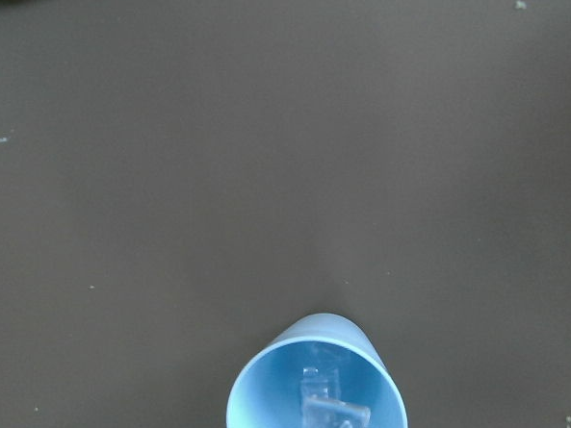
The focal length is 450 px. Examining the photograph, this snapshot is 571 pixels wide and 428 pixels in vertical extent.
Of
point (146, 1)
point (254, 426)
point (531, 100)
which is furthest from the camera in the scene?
point (146, 1)

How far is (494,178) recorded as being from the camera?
0.831 feet

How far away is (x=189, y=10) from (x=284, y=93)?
8.1cm

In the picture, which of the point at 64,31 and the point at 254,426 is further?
the point at 64,31

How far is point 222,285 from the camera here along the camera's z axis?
0.914 ft

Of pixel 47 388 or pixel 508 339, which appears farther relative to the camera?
pixel 47 388

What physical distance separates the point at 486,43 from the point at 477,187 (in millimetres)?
82

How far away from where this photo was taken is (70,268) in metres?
0.294

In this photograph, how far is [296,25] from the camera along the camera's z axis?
26.8cm

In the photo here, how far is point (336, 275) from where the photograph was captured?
26.8 cm

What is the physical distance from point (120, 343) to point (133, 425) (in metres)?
0.054

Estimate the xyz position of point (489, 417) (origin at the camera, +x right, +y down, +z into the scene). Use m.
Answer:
(0.118, 0.118, 0.256)

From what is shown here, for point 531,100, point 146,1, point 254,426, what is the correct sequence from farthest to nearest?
1. point 146,1
2. point 531,100
3. point 254,426

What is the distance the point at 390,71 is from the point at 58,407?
30.3cm

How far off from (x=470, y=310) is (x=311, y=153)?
130 mm

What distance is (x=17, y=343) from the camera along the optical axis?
30.1cm

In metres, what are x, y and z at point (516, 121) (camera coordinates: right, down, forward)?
(0.131, -0.052, 0.251)

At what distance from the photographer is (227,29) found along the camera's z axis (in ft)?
0.899

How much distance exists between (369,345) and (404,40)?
17.3cm

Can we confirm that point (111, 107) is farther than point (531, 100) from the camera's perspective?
Yes

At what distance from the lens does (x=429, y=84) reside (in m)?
0.257

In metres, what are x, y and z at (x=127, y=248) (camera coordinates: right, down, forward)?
(-0.102, 0.022, 0.287)

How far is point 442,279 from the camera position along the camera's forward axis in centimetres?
25.9
